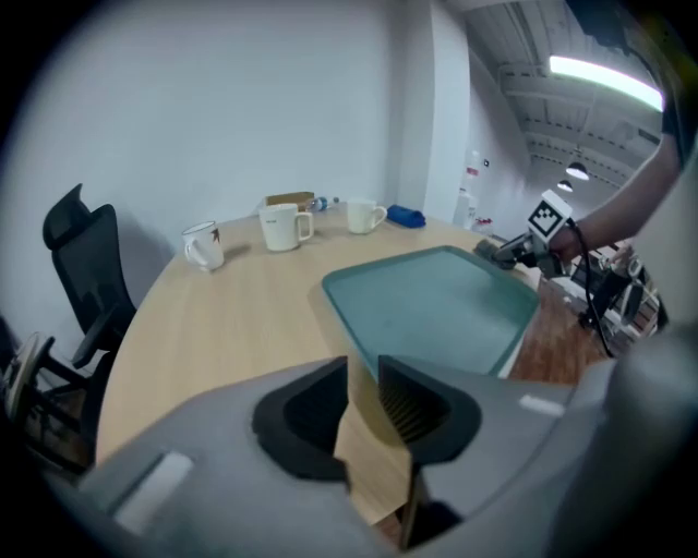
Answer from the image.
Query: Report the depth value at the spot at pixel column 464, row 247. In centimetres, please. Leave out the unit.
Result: 41.1
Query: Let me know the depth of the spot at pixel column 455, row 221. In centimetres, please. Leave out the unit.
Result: 149.8
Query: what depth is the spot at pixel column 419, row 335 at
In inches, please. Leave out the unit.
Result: 7.0
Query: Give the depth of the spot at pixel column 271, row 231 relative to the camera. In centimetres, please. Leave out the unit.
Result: 33.3
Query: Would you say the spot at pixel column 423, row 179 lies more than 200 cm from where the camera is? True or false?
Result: False.
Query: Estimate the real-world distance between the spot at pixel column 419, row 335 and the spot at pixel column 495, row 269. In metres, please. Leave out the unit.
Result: 0.264
